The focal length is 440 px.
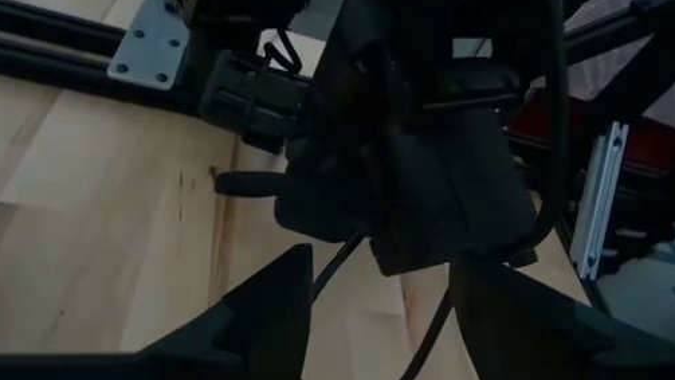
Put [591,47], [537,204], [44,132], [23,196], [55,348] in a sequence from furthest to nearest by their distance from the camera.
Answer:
[537,204] → [591,47] → [44,132] → [23,196] → [55,348]

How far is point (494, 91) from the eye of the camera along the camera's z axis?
171 mm

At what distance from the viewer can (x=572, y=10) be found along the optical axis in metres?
0.161

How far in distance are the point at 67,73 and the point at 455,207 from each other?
0.327 meters

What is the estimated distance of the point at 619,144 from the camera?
42.1cm

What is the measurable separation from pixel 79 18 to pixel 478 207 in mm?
417

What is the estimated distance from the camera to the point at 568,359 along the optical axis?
60 millimetres

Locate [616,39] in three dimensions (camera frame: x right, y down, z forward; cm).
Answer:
(22.8, -12.3, 35.0)

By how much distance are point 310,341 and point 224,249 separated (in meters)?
0.087

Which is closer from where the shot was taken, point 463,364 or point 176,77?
point 463,364

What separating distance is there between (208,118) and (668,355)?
0.891 ft

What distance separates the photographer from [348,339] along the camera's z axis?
0.958 ft

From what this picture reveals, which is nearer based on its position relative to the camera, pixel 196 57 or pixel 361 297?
pixel 361 297

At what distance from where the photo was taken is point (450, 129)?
6.89 inches

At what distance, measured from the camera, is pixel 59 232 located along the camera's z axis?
0.271 metres

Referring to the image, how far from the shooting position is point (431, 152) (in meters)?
0.175

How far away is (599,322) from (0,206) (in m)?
0.324

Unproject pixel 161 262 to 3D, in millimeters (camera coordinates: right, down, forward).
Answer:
(-114, 47, 282)

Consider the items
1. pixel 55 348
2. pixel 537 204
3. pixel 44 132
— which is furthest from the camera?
pixel 537 204

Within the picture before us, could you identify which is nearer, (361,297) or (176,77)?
(361,297)

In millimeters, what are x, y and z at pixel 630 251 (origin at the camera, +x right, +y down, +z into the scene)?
(382, 81, 561)

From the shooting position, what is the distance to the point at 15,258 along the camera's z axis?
0.830 ft

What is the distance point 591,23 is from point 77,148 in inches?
16.36
